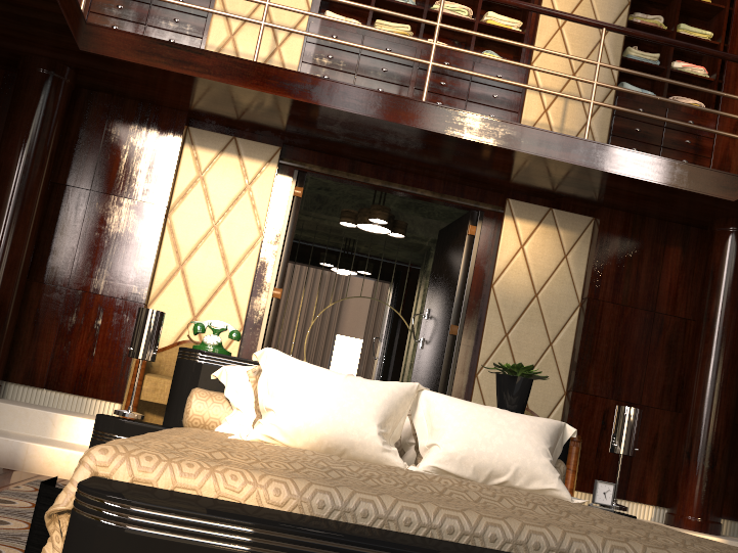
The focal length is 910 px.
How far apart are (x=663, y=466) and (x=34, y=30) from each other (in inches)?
177

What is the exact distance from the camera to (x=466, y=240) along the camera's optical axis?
6043mm

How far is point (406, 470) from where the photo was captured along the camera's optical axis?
245 centimetres

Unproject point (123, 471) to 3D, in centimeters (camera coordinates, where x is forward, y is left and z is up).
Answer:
(143, 39, -31)

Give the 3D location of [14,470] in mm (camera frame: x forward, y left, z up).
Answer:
(4168, 1643, -902)

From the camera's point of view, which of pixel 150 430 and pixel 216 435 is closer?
pixel 216 435

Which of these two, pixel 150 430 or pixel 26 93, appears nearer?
pixel 150 430

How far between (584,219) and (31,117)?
3.46 metres

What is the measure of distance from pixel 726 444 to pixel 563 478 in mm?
2602

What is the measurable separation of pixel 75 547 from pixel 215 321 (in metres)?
2.29

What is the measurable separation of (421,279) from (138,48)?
348cm

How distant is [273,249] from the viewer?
19.1ft

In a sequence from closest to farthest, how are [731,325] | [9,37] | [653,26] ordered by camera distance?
1. [9,37]
2. [731,325]
3. [653,26]

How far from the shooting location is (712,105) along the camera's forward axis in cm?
636

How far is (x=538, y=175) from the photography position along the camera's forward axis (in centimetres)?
555

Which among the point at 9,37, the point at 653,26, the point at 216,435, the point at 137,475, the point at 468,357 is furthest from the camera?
the point at 653,26

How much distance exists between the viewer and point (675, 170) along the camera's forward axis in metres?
5.31

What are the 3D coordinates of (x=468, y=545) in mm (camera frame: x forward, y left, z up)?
(1456, -161, -437)

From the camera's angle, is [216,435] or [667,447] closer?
[216,435]

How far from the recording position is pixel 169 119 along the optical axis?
5.63 metres

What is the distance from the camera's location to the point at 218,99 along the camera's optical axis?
5.31 meters

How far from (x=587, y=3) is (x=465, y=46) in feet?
2.81

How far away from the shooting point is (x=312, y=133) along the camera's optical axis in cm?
559
